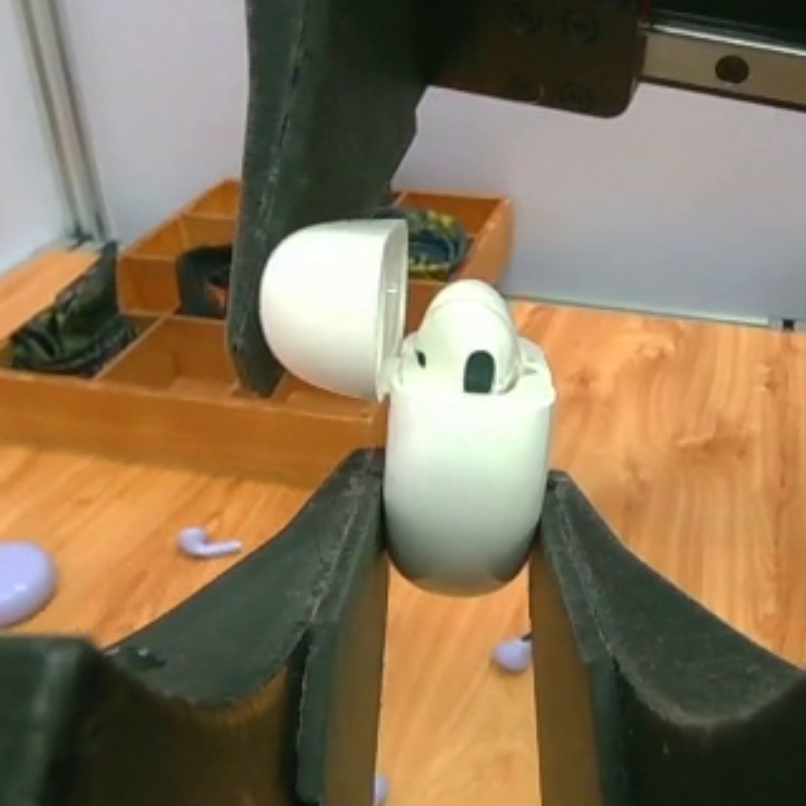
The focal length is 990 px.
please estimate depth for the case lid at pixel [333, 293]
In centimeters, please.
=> Estimated at 11.8 cm.
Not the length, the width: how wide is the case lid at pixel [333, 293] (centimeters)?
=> Somewhere near 1.9 cm.
